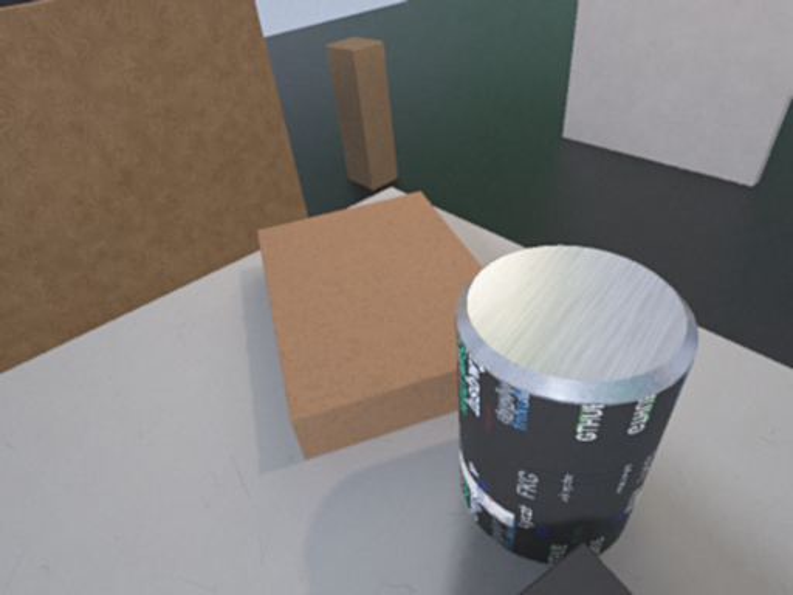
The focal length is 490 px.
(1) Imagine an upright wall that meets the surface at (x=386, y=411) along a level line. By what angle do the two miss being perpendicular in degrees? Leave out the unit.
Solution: 90
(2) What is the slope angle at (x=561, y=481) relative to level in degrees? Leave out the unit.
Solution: 90
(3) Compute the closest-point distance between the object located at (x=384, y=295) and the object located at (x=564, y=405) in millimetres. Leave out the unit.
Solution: 16
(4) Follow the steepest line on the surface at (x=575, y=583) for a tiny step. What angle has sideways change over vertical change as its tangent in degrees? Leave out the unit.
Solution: 90
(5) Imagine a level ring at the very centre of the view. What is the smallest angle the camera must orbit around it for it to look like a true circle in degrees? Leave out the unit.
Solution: 51
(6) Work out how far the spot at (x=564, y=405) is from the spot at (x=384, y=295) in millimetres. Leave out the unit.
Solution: 170
